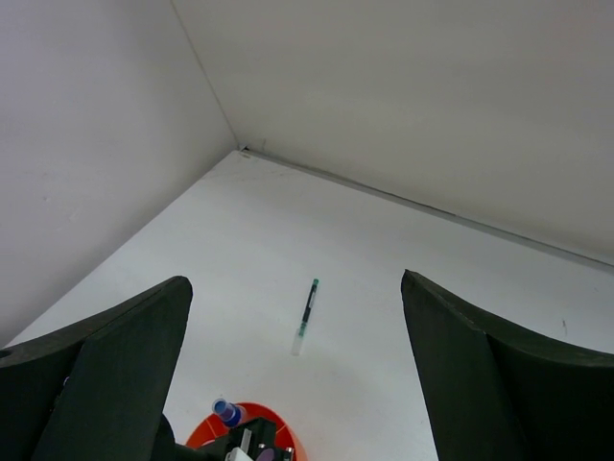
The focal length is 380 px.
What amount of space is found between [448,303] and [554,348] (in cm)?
3.3

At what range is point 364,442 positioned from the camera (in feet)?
1.629

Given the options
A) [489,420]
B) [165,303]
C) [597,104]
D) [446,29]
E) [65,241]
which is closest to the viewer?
[489,420]

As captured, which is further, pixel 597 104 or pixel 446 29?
pixel 446 29

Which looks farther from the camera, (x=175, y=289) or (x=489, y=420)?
(x=175, y=289)

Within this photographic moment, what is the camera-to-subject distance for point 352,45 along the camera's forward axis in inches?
24.56

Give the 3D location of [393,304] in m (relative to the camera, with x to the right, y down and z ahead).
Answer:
(0.139, 0.118, 0.621)

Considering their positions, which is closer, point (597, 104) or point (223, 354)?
point (597, 104)

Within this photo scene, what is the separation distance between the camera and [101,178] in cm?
82.7

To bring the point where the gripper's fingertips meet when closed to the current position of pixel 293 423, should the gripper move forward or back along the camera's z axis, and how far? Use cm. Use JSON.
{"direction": "forward", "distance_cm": 38.3}

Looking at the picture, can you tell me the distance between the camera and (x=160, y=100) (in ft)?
2.865

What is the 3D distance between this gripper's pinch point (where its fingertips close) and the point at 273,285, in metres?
0.559

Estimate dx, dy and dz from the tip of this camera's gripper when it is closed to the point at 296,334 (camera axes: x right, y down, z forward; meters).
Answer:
(-0.015, 0.147, 0.474)

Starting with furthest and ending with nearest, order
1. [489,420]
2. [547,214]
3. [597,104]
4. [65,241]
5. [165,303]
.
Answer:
[65,241] → [547,214] → [597,104] → [165,303] → [489,420]

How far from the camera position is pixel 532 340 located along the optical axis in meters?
0.080

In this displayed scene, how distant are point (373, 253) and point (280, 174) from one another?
338mm

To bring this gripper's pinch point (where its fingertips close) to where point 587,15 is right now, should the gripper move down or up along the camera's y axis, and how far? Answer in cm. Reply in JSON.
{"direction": "up", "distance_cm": 25.9}

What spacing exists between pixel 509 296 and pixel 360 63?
1.475ft

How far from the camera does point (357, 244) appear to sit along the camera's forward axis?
721 millimetres

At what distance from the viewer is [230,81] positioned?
895mm

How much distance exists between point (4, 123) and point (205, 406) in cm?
60.8

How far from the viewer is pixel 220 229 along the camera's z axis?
83.5 cm

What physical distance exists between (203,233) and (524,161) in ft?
2.065

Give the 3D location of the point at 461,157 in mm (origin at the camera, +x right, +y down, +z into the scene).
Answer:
(260, -129, 641)

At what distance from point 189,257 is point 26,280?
13.33 inches

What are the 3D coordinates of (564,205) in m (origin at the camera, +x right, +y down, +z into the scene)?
(0.397, -0.043, 0.583)

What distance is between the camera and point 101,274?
2.693 feet
